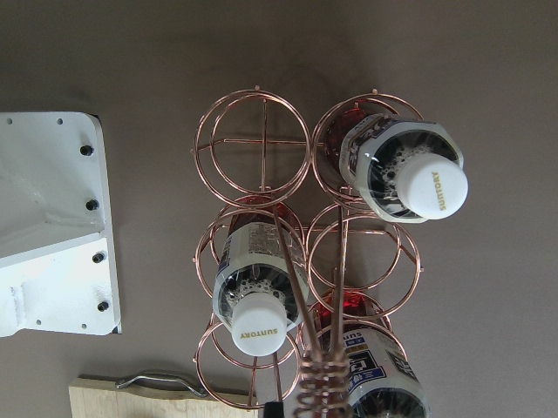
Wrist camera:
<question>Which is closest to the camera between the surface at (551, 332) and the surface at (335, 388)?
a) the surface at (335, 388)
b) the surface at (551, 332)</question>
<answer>a) the surface at (335, 388)</answer>
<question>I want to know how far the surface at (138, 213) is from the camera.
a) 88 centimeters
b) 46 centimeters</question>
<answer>b) 46 centimeters</answer>
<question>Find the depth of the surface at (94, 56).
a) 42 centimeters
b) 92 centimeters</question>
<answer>a) 42 centimeters</answer>
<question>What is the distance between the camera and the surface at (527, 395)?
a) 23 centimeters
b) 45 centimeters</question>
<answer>b) 45 centimeters</answer>
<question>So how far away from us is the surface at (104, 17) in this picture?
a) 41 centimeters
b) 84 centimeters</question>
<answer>a) 41 centimeters</answer>
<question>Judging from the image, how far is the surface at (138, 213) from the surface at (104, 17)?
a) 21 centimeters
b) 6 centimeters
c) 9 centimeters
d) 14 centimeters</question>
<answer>a) 21 centimeters</answer>
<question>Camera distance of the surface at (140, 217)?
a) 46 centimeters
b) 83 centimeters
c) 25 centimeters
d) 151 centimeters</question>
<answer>a) 46 centimeters</answer>
